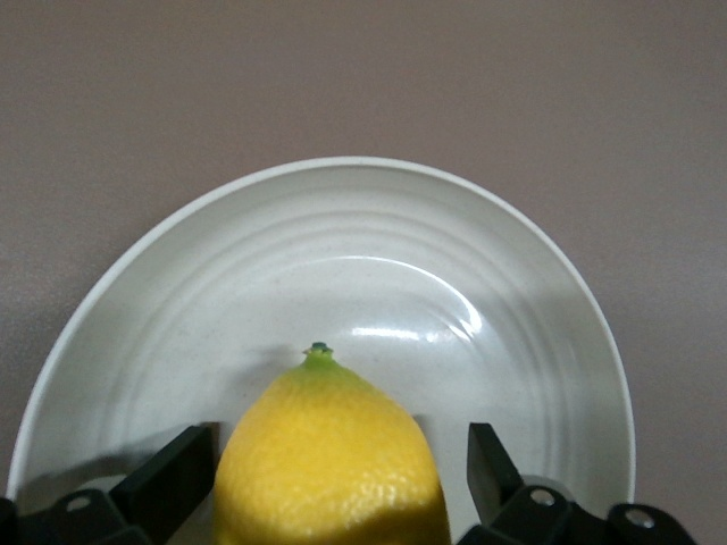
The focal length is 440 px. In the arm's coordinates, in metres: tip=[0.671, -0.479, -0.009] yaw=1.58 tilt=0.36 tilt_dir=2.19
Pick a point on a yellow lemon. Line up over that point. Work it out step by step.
Yellow lemon: at (331, 455)
Spot straight below the gripper: (339, 443)
Error right in the image ~ -0.016 m
Error up in the image ~ 0.014 m (measured parallel to the ground, though from here the point appears below the landing spot)
Image right, in the arm's axes = (cos(yaw), sin(yaw)) = (cos(1.58), sin(1.58)) = (-0.009, 1.000)
Image up, in the arm's axes = (-sin(yaw), cos(yaw)) = (-1.000, -0.009)
Move = error right * image right + error up * image up = -0.016 * (-0.009, 1.000) + 0.014 * (-1.000, -0.009) = (-0.014, -0.016) m
Target = tip + move = (0.671, -0.479) + (-0.014, -0.016) = (0.657, -0.495) m
Length of the move = sqrt((-0.014)**2 + (-0.016)**2) = 0.021 m
Lined up already (within 0.02 m)? 0.021 >= 0.02, so no
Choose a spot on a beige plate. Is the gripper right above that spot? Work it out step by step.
Beige plate: at (375, 261)
Spot straight below the gripper: (339, 443)
Error right in the image ~ 0.010 m
Error up in the image ~ 0.067 m
Image right, in the arm's axes = (cos(yaw), sin(yaw)) = (cos(1.58), sin(1.58)) = (-0.009, 1.000)
Image up, in the arm's axes = (-sin(yaw), cos(yaw)) = (-1.000, -0.009)
Move = error right * image right + error up * image up = 0.010 * (-0.009, 1.000) + 0.067 * (-1.000, -0.009) = (-0.067, 0.009) m
Target = tip + move = (0.671, -0.479) + (-0.067, 0.009) = (0.604, -0.470) m
Length of the move = sqrt((-0.067)**2 + 0.009**2) = 0.068 m
Lined up (within 0.02 m)? 0.068 >= 0.02, so no
